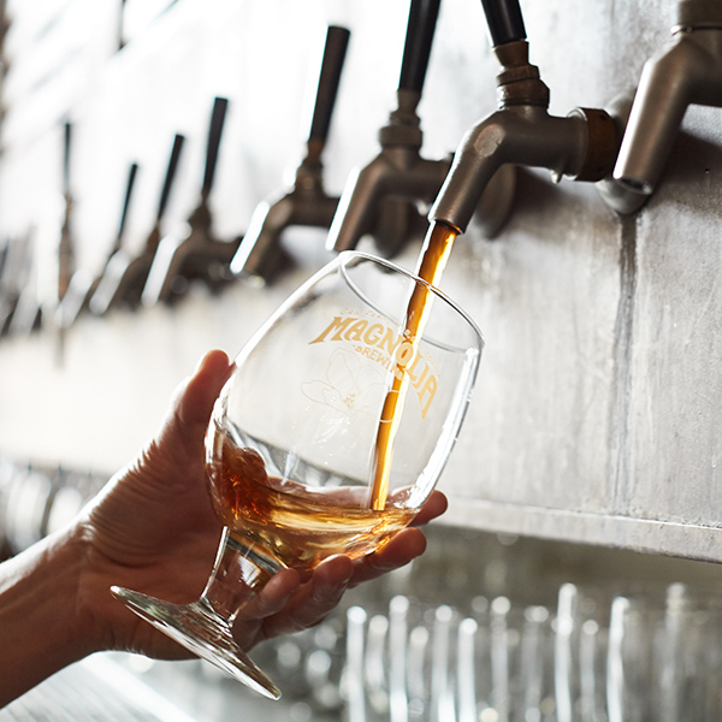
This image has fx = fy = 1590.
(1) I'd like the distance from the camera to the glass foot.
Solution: 547 mm.
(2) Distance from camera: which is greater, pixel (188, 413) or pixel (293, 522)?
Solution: Pixel (188, 413).
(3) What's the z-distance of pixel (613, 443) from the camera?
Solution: 641 mm.
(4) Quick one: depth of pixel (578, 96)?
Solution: 672 mm.
